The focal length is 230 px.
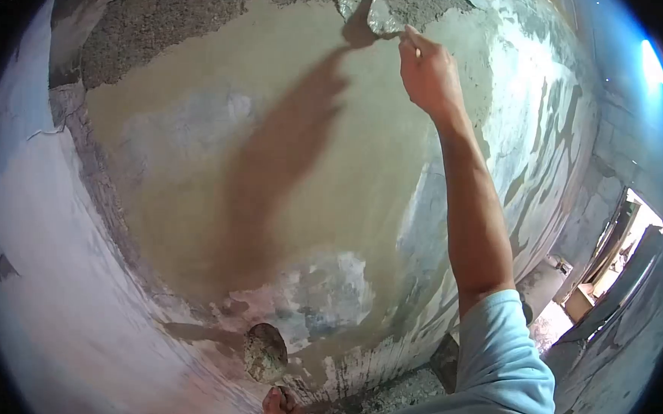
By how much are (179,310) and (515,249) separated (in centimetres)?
164.7

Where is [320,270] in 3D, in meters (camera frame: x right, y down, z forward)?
(-0.027, 0.158, 0.566)

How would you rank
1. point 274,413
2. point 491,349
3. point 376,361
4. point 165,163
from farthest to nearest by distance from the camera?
point 376,361
point 274,413
point 165,163
point 491,349

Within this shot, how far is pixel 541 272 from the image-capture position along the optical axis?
4.337 feet

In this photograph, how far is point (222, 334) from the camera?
0.576m

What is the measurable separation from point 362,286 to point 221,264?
409 mm

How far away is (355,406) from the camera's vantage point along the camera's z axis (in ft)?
4.235

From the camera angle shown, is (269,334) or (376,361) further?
(376,361)

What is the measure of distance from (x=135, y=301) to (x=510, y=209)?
4.551 ft

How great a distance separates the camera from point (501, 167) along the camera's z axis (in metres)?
0.619

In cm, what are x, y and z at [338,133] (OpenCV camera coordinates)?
(1.3, -12.9, 39.3)

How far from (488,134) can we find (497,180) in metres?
0.216

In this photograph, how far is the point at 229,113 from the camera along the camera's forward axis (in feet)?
1.032

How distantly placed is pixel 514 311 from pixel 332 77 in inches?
16.73

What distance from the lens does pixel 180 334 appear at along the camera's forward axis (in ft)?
1.726

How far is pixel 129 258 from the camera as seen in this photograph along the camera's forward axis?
0.359m

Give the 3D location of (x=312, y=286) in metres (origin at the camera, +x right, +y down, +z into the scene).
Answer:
(-0.051, 0.208, 0.584)

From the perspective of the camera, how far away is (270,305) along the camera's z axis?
0.575 metres

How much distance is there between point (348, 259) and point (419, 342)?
3.369 feet

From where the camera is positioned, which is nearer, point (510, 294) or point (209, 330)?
point (510, 294)

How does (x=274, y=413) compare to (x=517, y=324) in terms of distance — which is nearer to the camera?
(x=517, y=324)

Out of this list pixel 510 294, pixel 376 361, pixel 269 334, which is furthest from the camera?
pixel 376 361

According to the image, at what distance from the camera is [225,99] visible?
0.302 m
